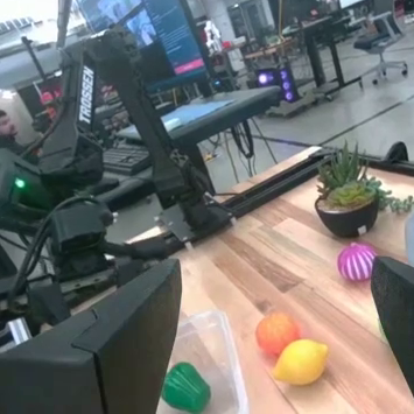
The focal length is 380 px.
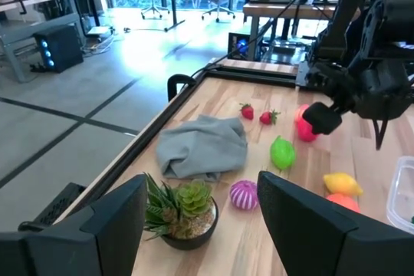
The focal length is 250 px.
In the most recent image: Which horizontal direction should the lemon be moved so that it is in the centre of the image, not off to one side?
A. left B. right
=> A.
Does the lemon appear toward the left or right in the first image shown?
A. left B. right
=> B.
